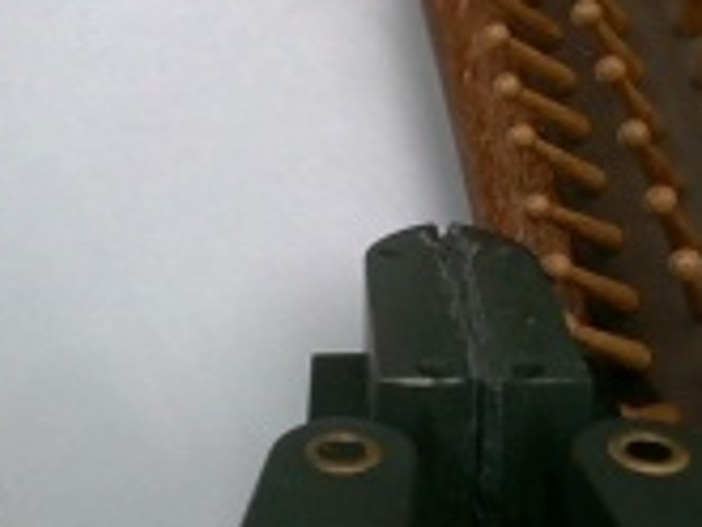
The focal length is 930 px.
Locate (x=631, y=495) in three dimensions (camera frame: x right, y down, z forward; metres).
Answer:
(0.019, 0.016, 0.064)

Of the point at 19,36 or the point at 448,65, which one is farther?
the point at 19,36

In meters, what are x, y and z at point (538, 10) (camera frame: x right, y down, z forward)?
(0.023, -0.032, 0.114)

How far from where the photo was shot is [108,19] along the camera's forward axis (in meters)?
0.145

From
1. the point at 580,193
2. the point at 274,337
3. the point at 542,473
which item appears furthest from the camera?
the point at 274,337

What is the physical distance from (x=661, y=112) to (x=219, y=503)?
69mm

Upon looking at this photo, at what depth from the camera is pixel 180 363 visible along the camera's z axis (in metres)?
0.119

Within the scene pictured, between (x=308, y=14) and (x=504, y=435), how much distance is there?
3.64 inches

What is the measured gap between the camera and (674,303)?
3.74 inches

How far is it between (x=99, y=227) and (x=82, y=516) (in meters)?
0.039

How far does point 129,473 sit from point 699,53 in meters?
0.085

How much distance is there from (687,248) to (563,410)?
0.102 ft

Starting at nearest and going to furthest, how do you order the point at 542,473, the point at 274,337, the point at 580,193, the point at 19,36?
the point at 542,473 → the point at 580,193 → the point at 274,337 → the point at 19,36

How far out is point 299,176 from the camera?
0.133 m

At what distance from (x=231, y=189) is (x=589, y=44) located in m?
0.053

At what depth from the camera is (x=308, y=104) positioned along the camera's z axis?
139 millimetres

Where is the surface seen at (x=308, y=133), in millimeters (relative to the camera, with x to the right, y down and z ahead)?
(-6, -19, 136)

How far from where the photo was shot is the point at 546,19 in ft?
0.360

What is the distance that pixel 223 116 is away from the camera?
137 mm

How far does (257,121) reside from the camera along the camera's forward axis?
0.137m

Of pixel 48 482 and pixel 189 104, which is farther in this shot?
pixel 189 104

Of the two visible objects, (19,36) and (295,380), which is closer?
(295,380)

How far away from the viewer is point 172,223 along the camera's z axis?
0.422 feet
